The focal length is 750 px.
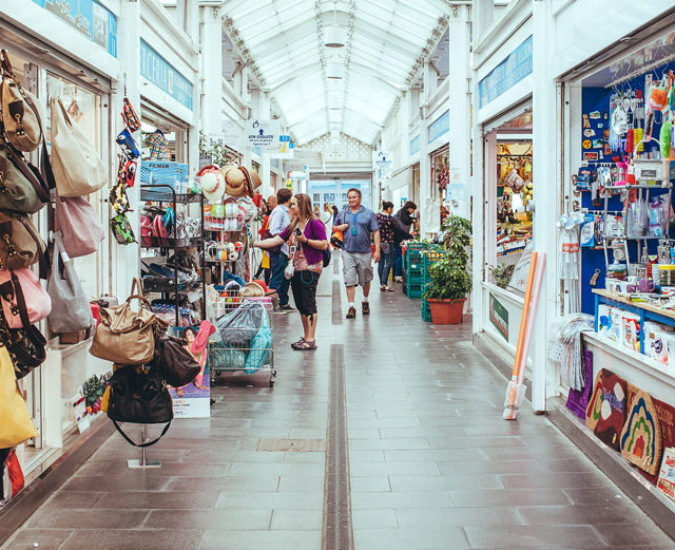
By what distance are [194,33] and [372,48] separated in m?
8.70

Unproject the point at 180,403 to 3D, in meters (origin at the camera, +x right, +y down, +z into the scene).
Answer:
(-1.04, 0.86, 4.97)

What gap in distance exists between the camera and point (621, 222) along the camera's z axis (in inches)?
177

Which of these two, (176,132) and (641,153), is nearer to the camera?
(641,153)

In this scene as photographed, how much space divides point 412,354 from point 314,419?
2.35 metres

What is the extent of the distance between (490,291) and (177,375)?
426cm

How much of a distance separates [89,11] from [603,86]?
322cm

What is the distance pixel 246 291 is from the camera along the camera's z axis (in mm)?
6293

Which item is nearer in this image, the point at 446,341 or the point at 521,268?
the point at 521,268

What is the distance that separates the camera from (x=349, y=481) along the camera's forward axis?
3.78 m

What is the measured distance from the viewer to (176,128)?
802 cm

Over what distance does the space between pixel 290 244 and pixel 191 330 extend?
100 inches

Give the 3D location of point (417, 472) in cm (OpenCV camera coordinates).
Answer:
(42, 104, 392)

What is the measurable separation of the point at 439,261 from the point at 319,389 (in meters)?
3.46

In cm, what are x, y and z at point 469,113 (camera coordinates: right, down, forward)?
(175, -213, 985)

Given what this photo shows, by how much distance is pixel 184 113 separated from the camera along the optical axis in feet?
25.6

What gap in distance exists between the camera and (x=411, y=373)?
6316 millimetres

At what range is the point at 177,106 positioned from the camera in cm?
746

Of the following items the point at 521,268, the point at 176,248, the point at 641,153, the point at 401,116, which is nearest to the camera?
the point at 641,153

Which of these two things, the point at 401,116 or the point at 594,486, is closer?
the point at 594,486

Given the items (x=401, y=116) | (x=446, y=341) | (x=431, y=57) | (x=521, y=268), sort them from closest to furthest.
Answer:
(x=521, y=268)
(x=446, y=341)
(x=431, y=57)
(x=401, y=116)

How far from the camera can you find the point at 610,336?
4199mm

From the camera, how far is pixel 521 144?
9.70 metres
